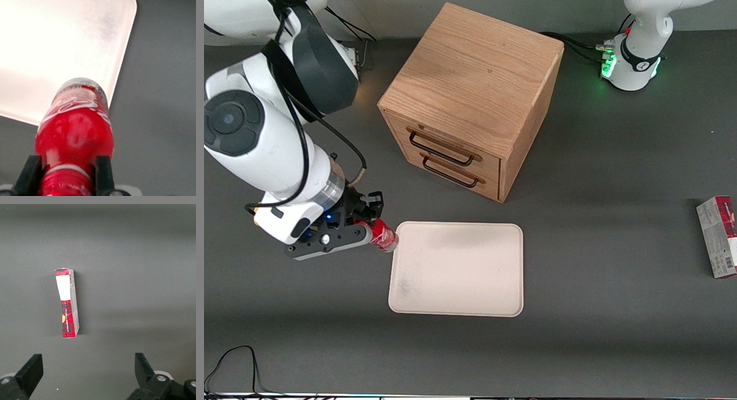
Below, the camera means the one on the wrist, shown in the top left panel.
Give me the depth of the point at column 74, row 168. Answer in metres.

0.143

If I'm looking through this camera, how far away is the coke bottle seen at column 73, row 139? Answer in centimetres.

17.1

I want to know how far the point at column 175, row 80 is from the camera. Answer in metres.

0.538

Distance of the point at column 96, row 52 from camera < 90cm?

yes

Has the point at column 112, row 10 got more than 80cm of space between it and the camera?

no

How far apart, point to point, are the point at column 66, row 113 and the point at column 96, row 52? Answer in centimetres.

34.6

